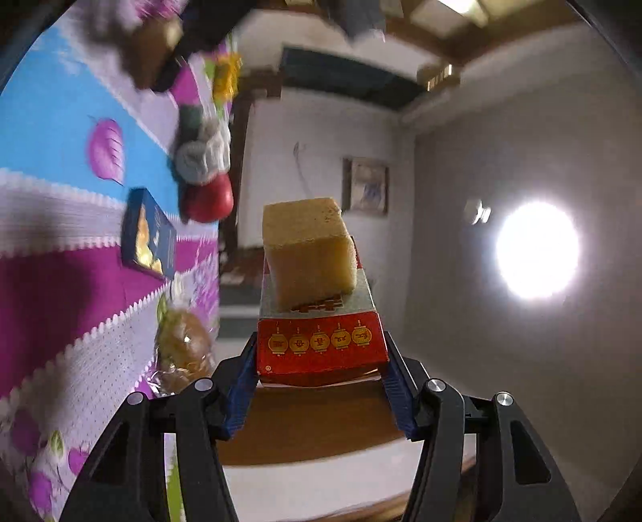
Find the tan sponge cube and give the pixel. 309,250
If you measured from the camera, would the red carton or the point at 394,119 be closer? red carton
depth of the point at 405,343
I need it in feet. Just the number. 12
